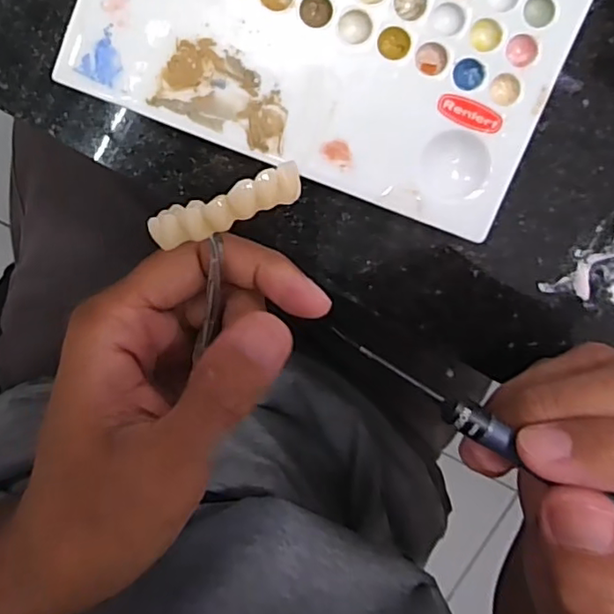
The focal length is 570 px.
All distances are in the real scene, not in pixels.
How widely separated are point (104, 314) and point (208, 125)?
0.068 m

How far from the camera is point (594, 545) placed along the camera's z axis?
161mm

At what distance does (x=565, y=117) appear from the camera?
211 mm

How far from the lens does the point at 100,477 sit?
171 mm

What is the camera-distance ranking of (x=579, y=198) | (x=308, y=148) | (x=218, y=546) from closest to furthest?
(x=308, y=148)
(x=579, y=198)
(x=218, y=546)

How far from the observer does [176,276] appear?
17.7cm

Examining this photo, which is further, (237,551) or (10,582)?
(237,551)

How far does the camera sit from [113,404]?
176 millimetres

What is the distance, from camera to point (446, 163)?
19.6cm

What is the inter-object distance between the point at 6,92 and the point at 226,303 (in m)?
0.100

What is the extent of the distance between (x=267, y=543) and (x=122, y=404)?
6.48 inches

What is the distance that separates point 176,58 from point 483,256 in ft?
0.433

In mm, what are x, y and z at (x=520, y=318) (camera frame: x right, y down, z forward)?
(78, 1, 234)

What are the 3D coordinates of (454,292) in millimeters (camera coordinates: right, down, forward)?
(53, -8, 225)

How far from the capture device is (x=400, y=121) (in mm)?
187

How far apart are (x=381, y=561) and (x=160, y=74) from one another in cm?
32.5

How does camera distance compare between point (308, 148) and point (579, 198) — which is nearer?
point (308, 148)

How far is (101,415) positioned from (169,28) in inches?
4.72

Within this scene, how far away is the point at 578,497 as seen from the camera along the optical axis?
159 mm

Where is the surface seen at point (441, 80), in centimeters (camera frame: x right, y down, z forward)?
(4.4, -7.6, 18.6)

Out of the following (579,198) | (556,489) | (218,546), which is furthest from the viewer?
(218,546)

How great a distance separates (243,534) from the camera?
1.015 ft
